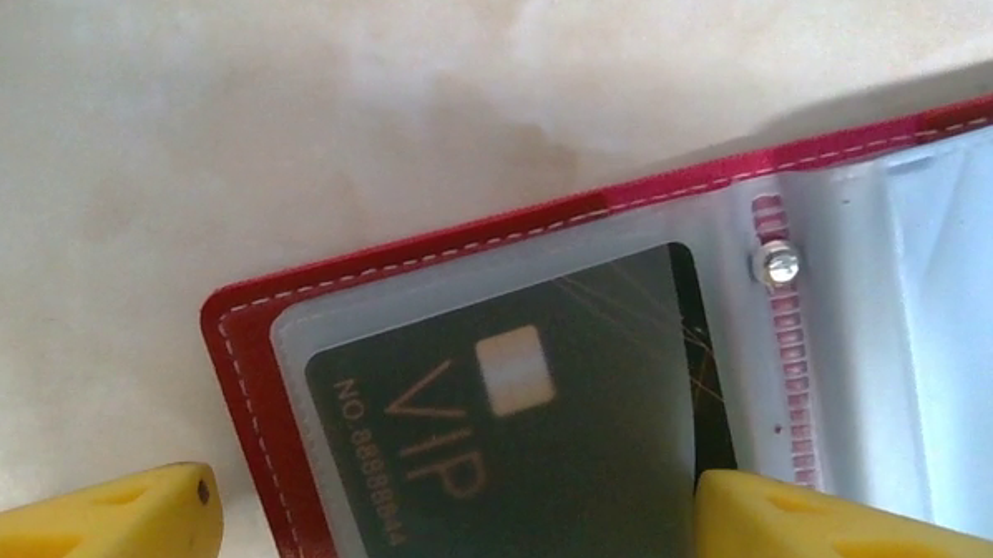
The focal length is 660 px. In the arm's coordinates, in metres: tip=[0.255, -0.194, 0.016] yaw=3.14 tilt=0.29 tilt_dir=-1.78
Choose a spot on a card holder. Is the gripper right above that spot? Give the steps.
Card holder: at (482, 409)
Spot straight below the gripper: (456, 499)
Error right in the image ≈ 0.003 m
Error up in the image ≈ 0.016 m
Image right, in the arm's axes = (cos(yaw), sin(yaw)) = (cos(3.14), sin(3.14)) = (-1.000, 0.002)
Image up, in the arm's axes = (-sin(yaw), cos(yaw)) = (-0.002, -1.000)
Move = error right × image right + error up × image up = 0.003 × (-1.000, 0.002) + 0.016 × (-0.002, -1.000) = (-0.003, -0.016) m
Target = tip + move = (0.255, -0.194) + (-0.003, -0.016) = (0.252, -0.210) m
Distance to move = √((-0.003)² + (-0.016)²) = 0.016 m
Lined up (within 0.02 m)? 0.016 < 0.02, so yes
